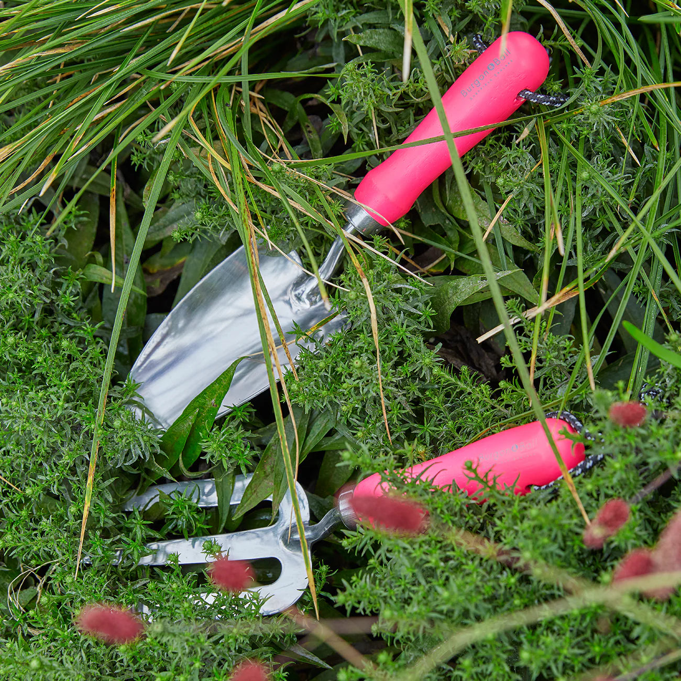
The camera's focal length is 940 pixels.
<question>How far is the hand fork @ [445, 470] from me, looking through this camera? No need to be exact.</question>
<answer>485mm</answer>
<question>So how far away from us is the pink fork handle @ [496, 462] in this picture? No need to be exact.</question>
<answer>480mm</answer>
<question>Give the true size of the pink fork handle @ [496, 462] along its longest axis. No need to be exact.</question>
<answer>118mm</answer>
